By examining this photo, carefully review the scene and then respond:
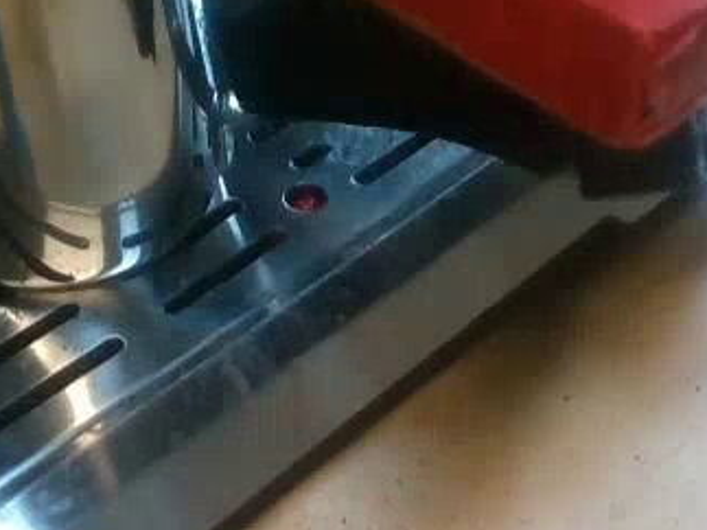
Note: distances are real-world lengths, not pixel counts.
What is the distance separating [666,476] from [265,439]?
10.6 centimetres

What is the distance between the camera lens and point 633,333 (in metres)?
0.37

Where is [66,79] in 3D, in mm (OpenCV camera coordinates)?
(-58, -38, 271)

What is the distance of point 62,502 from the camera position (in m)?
0.27

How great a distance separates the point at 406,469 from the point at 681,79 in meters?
0.21

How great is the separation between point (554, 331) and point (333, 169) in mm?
83

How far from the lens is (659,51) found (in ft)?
0.45

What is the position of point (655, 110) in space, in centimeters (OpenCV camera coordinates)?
(3.2, -1.6, 14.1)

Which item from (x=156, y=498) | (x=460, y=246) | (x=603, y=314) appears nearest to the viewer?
(x=156, y=498)

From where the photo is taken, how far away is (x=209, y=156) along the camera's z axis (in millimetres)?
320

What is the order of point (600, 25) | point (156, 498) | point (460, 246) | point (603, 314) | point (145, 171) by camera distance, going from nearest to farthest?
point (600, 25) → point (156, 498) → point (145, 171) → point (460, 246) → point (603, 314)

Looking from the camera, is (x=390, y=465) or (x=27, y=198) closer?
(x=27, y=198)

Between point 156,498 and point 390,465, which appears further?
point 390,465

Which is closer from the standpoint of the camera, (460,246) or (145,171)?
(145,171)

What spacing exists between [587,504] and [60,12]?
173mm

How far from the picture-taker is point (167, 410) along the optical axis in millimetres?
280

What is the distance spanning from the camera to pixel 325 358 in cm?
30.1

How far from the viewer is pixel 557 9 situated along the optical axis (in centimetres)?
14.0

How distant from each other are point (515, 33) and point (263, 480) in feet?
0.59

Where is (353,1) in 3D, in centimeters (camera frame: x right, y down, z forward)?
(0.0, -3.3, 16.6)

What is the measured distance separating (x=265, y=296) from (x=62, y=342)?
4.6 cm

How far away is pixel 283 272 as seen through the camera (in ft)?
1.01

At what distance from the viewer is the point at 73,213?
295 mm
